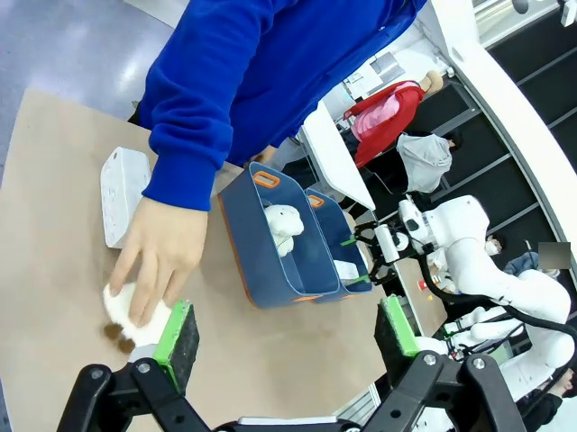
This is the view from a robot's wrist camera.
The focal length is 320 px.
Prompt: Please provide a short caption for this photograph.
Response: A person reaches for a plush-like object on a table beside storage bins, with a gripper in the foreground and a white robotic arm nearby.

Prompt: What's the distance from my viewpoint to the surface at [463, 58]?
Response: 408.3 cm

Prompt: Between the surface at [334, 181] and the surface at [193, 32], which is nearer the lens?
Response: the surface at [193, 32]

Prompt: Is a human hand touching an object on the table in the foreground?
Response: Yes, it is.

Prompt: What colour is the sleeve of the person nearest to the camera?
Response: Bright blue

